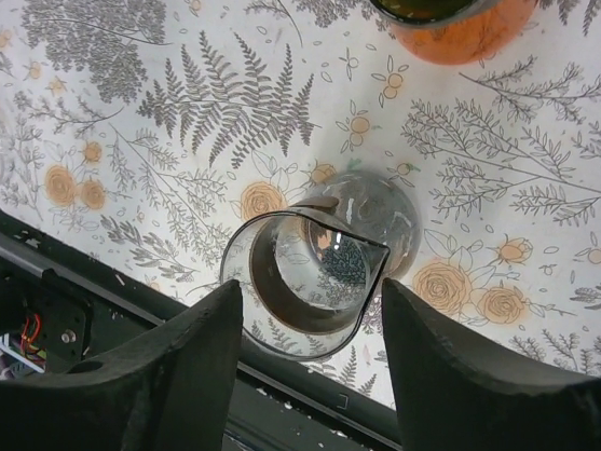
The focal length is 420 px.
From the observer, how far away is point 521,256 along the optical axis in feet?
0.890

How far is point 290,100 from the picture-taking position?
0.310 m

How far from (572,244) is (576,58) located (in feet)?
0.364

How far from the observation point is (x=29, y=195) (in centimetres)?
42.8

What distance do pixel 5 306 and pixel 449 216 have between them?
43.0 centimetres

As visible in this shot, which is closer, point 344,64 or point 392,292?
point 392,292

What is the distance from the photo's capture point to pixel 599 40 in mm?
236

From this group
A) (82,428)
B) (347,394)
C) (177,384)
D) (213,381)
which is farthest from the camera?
(347,394)

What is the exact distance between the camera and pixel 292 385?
36.1 cm

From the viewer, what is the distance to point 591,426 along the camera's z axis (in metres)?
0.041

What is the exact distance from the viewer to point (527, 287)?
0.273m

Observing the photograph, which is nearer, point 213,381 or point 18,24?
point 213,381

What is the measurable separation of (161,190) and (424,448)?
12.70 inches

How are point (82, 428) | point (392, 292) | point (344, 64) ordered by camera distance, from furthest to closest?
point (344, 64)
point (392, 292)
point (82, 428)

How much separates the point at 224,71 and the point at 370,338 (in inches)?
9.12

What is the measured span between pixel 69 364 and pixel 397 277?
0.364 metres

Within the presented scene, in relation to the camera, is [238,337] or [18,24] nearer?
[238,337]

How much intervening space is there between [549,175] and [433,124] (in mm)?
79

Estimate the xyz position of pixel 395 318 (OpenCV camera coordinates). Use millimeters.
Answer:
(28, 28, 125)

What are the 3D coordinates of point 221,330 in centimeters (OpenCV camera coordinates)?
(-2.2, 2.9, 11.7)

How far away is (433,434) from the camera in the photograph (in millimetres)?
85

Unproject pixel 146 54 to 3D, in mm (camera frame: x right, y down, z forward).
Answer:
(-124, -138, 347)

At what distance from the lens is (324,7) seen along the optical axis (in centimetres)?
28.8
